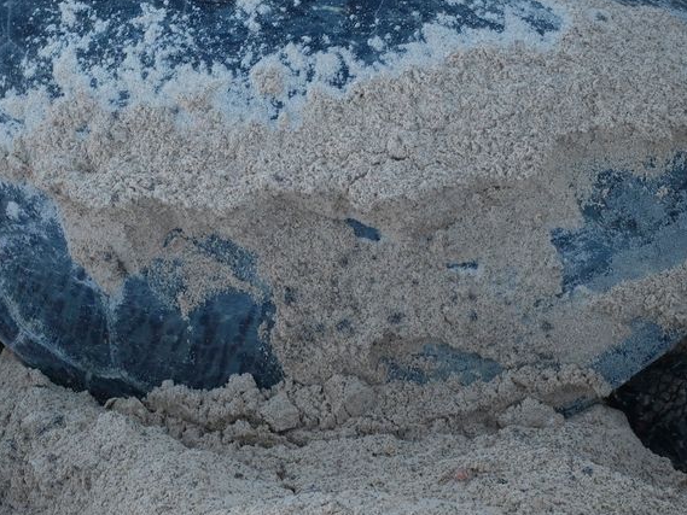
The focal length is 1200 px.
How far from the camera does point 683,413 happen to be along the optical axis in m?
2.34

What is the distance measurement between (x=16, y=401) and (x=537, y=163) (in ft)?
3.52

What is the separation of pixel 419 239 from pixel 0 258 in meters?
0.81

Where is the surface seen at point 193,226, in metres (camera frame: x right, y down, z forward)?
(-0.26, -0.06, 2.10)

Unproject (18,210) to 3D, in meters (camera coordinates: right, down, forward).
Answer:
(-0.61, -0.09, 2.22)

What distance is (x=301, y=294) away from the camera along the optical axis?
2.13 meters

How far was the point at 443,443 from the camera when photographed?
208 centimetres

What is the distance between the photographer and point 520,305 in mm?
2132

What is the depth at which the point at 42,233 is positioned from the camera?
2.21m

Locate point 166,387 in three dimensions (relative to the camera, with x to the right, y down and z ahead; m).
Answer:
(-0.33, 0.24, 2.22)

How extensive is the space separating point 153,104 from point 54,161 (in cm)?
21

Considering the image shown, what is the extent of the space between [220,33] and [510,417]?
846 millimetres

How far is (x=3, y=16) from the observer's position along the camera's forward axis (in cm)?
229

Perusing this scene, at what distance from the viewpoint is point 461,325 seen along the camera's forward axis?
2.13m

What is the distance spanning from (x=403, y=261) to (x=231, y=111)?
0.40 m

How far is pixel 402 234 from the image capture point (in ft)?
6.80

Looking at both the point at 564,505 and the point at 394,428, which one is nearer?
the point at 564,505

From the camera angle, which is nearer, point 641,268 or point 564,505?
point 564,505

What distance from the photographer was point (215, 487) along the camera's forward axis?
1883 mm

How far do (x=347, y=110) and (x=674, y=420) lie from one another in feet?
2.97
